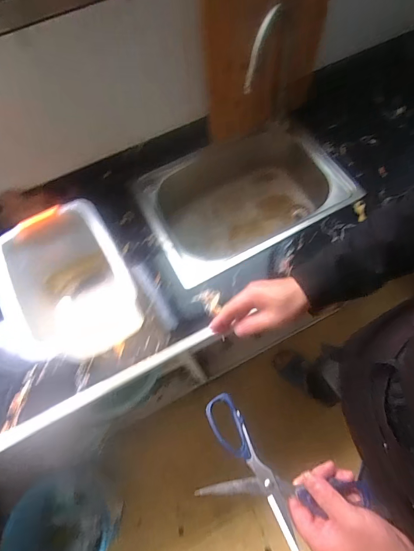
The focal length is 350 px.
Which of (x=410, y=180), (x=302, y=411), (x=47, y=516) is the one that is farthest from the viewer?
(x=302, y=411)

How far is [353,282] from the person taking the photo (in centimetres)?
45.7

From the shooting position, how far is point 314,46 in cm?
65.7

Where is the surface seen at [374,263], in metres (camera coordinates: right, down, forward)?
(0.216, -0.015, 0.442)

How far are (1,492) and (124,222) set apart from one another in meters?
0.841

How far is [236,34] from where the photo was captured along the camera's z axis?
1.911 feet

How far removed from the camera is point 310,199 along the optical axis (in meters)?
0.905

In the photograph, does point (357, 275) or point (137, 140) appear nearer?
point (357, 275)

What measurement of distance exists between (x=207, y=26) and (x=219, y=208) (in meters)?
0.434

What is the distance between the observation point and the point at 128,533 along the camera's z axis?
1.129m

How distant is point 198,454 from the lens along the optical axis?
1.241 m

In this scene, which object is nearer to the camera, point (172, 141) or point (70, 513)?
point (172, 141)

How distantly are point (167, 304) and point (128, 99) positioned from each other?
40.5 cm

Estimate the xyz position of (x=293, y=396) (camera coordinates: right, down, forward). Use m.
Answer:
(0.311, 0.432, 1.246)

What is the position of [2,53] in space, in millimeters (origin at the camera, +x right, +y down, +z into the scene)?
(-314, -344, 545)

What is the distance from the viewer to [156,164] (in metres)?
0.828

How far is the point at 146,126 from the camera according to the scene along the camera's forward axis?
2.427 ft

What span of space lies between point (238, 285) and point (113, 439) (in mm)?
798

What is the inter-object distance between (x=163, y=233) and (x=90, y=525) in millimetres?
920

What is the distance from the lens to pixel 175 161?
831mm

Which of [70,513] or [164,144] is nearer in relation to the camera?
[164,144]

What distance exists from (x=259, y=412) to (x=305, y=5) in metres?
1.154

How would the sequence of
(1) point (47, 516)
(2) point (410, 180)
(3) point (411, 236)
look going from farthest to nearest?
(1) point (47, 516), (2) point (410, 180), (3) point (411, 236)
